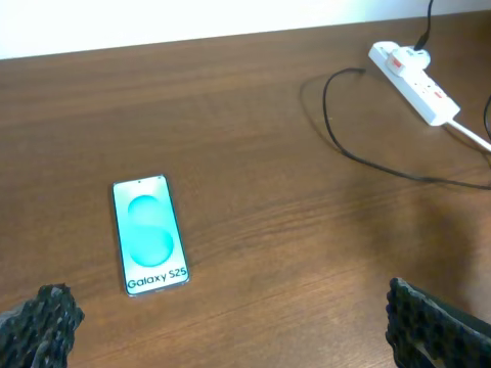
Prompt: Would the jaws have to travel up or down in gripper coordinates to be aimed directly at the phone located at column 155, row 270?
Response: down

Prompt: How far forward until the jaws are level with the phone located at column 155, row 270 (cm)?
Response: 21.6 centimetres

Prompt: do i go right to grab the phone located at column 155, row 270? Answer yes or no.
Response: no

